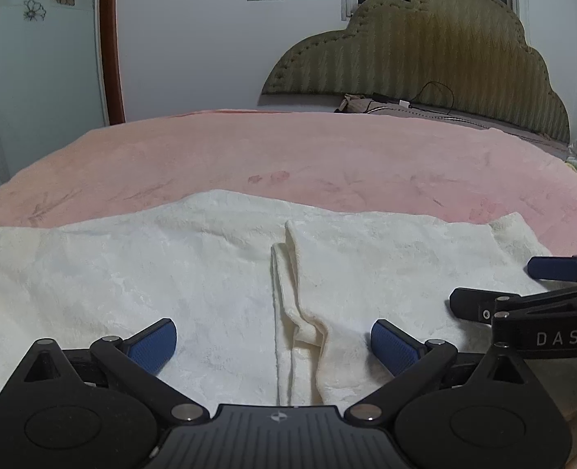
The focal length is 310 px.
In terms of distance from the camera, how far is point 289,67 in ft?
4.187

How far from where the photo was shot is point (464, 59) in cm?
119.3

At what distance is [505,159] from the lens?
0.500 meters

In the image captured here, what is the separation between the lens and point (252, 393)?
119mm

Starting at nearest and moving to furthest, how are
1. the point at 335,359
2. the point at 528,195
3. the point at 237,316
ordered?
the point at 335,359
the point at 237,316
the point at 528,195

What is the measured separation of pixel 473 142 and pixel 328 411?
712 mm

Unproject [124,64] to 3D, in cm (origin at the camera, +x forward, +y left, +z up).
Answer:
(120.3, 81.5, 87.9)

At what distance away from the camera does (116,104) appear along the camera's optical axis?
127.7cm

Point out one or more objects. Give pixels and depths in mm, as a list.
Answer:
- cream white pants (119, 271): 164 mm
- olive padded headboard (424, 59): 1218 mm

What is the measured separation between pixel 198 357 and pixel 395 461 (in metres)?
0.110

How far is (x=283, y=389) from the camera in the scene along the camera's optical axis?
0.398 ft

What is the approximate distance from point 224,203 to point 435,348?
0.622 ft

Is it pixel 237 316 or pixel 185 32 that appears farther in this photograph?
pixel 185 32

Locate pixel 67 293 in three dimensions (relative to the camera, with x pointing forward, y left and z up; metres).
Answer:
(0.141, 0.128, -0.032)

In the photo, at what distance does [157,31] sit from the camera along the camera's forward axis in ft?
3.745

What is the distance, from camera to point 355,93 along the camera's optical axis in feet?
4.386

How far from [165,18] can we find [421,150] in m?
1.373

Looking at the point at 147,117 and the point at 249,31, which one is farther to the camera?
the point at 147,117
